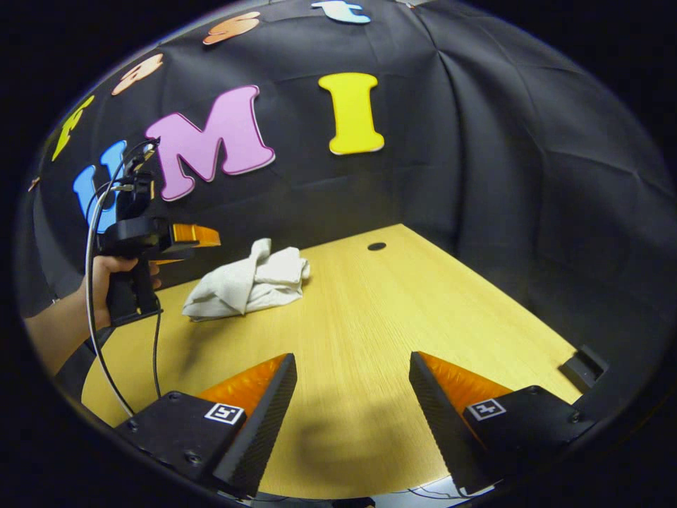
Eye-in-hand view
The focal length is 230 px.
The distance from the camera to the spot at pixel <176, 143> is 45 centimeters.
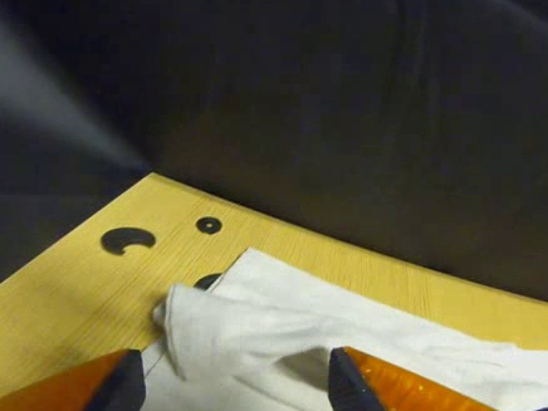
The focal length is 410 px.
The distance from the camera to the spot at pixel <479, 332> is 31 centimeters.
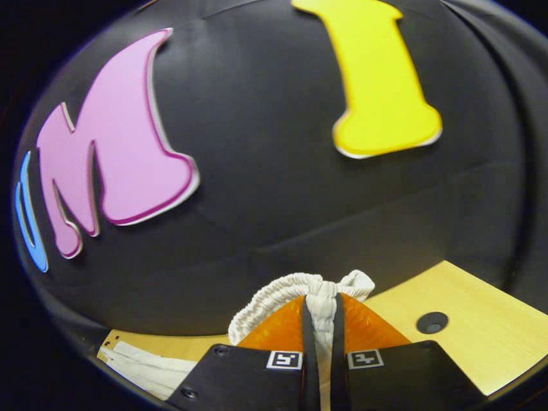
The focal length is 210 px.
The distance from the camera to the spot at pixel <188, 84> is 20 centimeters.
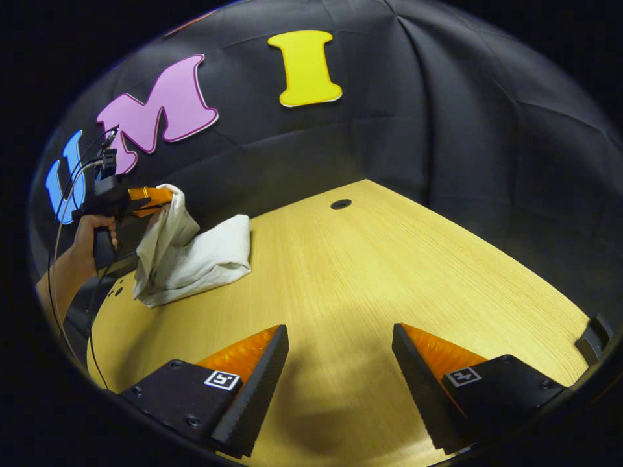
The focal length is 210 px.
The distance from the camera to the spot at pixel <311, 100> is 44 centimeters.
